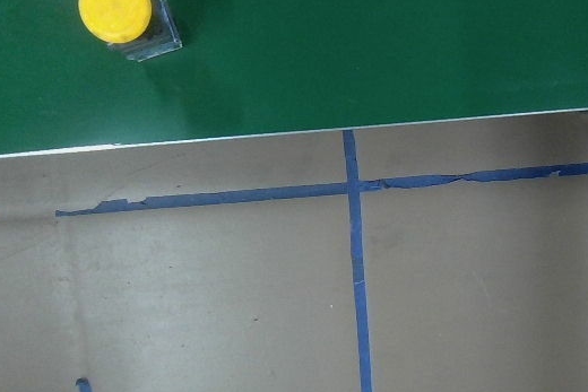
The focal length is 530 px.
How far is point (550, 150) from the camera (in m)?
0.463
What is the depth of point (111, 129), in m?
0.363
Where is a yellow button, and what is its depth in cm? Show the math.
Position in the image: (115, 3)
Edge pixels: (78, 6), (150, 6)
Apparent size = 150 − 78 = 72 px
True size ≈ 4.1 cm
Distance = focal length × true size / apparent size = 530 × 4.1 / 72 = 30.2 cm
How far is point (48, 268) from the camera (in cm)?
44.5
